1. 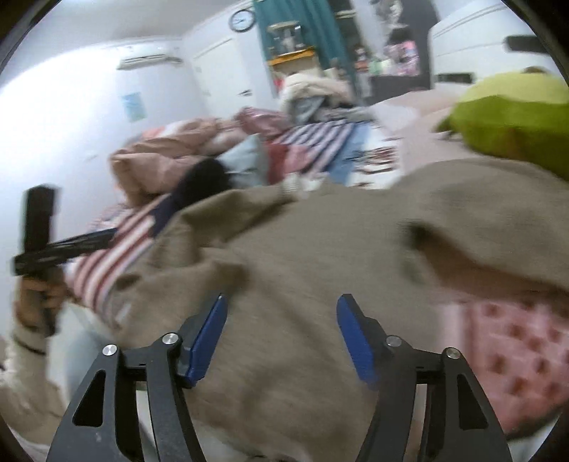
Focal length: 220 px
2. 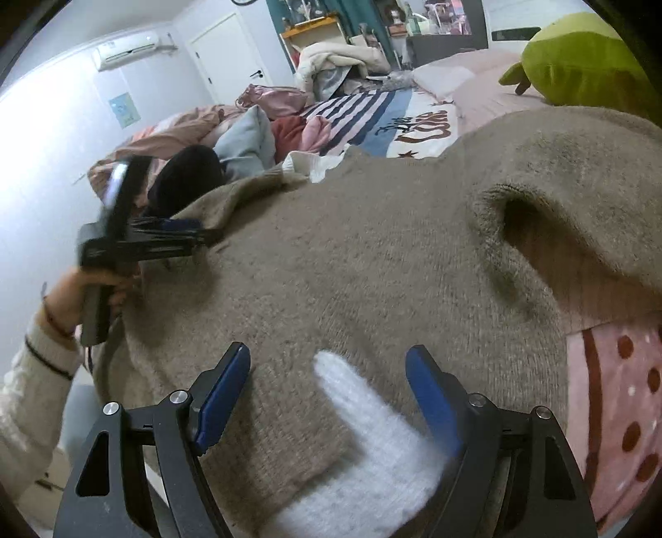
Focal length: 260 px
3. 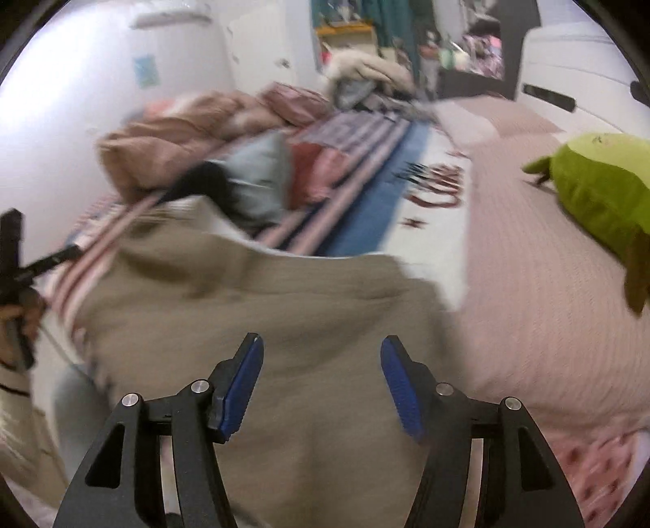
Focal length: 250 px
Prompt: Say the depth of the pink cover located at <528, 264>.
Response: 7.2 inches.

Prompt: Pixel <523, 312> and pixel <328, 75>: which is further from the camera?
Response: Pixel <328, 75>.

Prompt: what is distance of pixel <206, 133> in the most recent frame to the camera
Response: 32.1 inches.

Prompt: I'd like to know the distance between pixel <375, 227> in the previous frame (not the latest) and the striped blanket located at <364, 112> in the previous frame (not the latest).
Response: 24.3 inches.

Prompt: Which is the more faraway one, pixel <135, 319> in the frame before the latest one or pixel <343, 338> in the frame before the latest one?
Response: Pixel <135, 319> in the frame before the latest one.

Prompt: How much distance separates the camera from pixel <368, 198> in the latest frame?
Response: 17.2 inches.

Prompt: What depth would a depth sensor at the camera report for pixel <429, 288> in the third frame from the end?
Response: 7.4 inches.

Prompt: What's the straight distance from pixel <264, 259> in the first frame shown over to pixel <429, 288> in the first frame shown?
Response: 8.8 inches.

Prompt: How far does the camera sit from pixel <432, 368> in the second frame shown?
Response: 3.4 inches.

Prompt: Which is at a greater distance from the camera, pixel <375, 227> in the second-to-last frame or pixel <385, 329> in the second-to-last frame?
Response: Pixel <375, 227> in the second-to-last frame.

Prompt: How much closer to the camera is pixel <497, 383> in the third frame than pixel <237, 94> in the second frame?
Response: 95.2 inches.

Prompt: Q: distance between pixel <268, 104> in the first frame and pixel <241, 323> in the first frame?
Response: 130.8 inches.

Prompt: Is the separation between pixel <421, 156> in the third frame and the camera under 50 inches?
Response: Yes.

